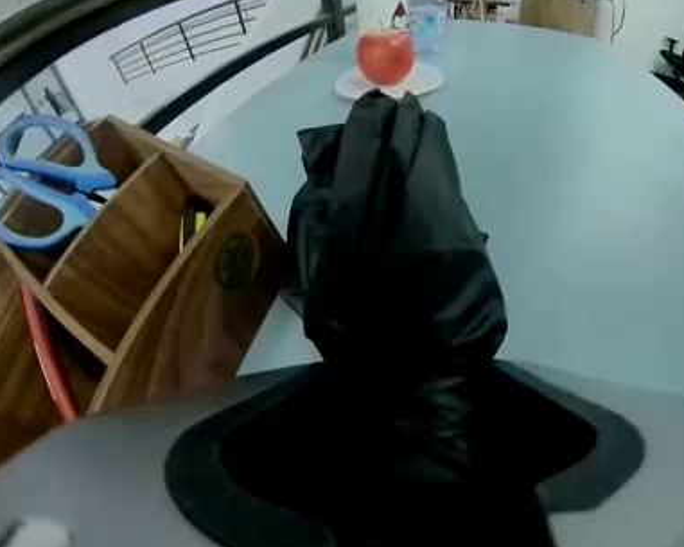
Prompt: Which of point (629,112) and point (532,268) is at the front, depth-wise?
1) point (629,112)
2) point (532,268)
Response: 2) point (532,268)

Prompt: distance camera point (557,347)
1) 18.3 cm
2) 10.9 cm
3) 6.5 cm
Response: 2) 10.9 cm

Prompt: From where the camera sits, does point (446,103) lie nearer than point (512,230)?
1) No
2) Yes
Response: 1) No

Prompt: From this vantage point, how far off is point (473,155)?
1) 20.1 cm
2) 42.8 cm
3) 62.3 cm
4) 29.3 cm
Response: 1) 20.1 cm

